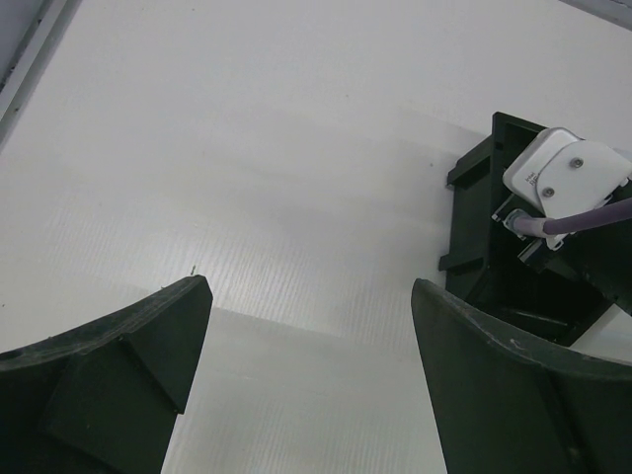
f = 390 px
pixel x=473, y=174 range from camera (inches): 14
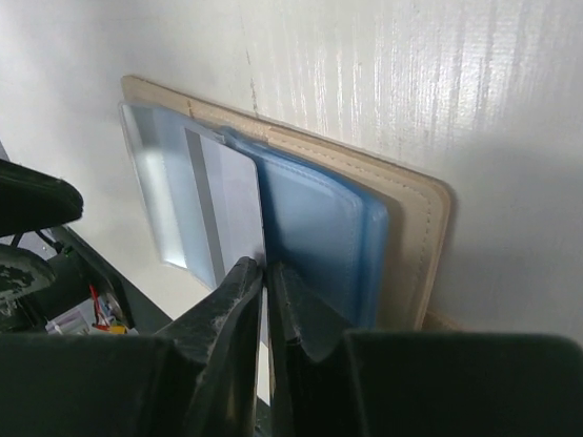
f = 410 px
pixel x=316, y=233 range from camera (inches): 5
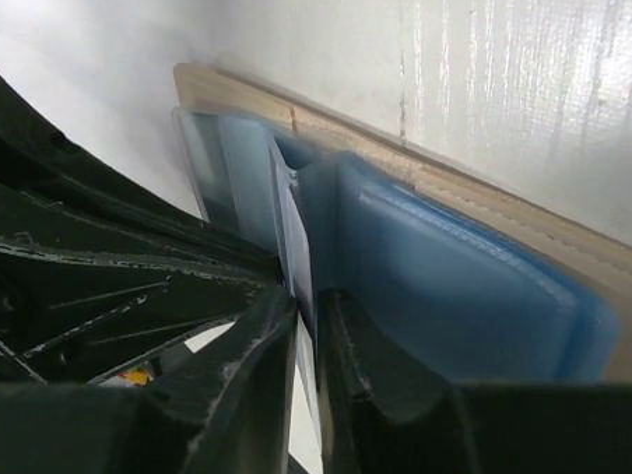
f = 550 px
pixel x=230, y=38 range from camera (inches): 6
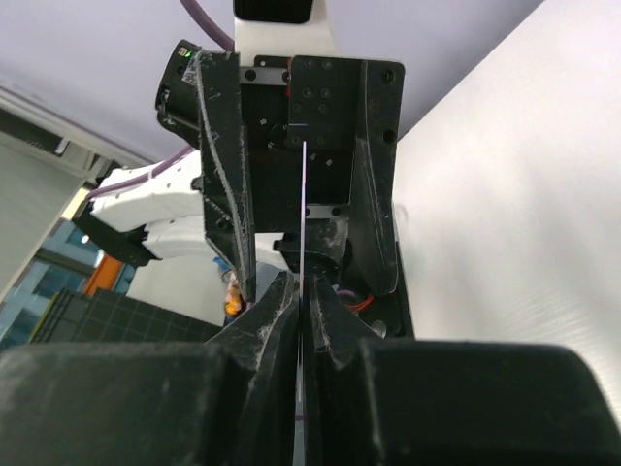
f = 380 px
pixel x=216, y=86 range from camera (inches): 7
